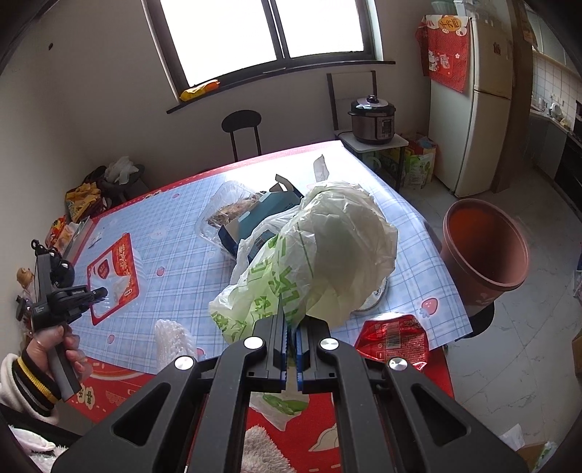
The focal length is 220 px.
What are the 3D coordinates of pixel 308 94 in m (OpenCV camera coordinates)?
(0.124, -0.963, 1.231)

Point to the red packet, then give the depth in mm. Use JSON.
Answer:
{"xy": [394, 337], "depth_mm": 232}

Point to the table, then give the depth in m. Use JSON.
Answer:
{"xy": [174, 261], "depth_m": 0.459}

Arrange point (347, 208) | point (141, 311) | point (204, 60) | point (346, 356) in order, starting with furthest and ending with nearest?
point (204, 60) > point (141, 311) > point (347, 208) > point (346, 356)

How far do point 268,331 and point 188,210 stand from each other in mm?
578

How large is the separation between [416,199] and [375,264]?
5.264 feet

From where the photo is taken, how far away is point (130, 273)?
0.280 m

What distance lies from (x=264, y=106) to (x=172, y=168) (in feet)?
2.502

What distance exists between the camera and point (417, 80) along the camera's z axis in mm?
1167

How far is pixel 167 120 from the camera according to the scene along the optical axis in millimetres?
1125

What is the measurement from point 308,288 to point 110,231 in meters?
0.881

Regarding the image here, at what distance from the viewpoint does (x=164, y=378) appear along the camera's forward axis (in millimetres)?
55

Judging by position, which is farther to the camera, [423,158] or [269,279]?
[423,158]

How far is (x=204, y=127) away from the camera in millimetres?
1235

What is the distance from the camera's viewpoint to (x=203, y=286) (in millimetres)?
397

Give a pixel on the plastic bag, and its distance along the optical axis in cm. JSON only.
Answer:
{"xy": [313, 254], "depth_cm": 10.0}

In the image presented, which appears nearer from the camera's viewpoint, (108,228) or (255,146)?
(108,228)

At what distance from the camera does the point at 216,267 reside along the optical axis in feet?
1.382

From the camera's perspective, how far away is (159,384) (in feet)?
0.173

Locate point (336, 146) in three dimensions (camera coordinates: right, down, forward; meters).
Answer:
(0.146, -0.298, 0.641)
